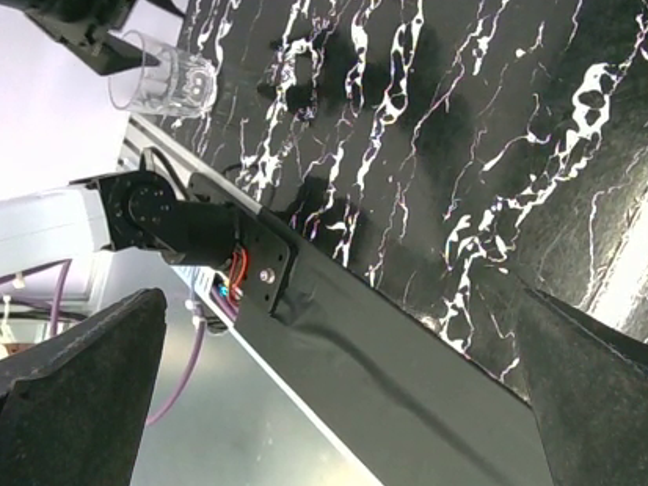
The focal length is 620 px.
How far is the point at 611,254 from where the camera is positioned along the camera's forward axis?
1.116 feet

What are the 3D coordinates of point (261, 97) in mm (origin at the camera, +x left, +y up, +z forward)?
(61, 143, 603)

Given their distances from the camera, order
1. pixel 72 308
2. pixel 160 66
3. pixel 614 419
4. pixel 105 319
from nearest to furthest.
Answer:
1. pixel 614 419
2. pixel 105 319
3. pixel 160 66
4. pixel 72 308

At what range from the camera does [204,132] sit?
680 mm

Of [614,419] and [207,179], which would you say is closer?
[614,419]

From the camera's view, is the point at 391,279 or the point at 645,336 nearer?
the point at 645,336

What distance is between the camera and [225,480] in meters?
0.605

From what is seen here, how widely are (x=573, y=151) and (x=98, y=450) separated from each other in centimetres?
32.6

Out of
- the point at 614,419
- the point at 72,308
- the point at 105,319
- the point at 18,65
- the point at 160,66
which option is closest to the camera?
the point at 614,419

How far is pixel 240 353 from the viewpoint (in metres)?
0.597

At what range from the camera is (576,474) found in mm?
111

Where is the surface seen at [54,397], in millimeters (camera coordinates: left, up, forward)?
(40, -23, 94)

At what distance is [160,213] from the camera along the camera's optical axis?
52.6cm

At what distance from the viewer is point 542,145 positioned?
1.231 ft

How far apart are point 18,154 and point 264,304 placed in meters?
0.415

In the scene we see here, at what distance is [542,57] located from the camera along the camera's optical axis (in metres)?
0.378

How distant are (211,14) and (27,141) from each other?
284 mm

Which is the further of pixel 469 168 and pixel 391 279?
pixel 391 279

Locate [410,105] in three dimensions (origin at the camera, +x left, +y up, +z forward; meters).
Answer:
(-0.065, 0.103, 0.458)

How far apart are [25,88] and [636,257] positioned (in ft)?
2.270

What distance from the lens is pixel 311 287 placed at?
52.8 centimetres

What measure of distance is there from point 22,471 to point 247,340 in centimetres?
51.1
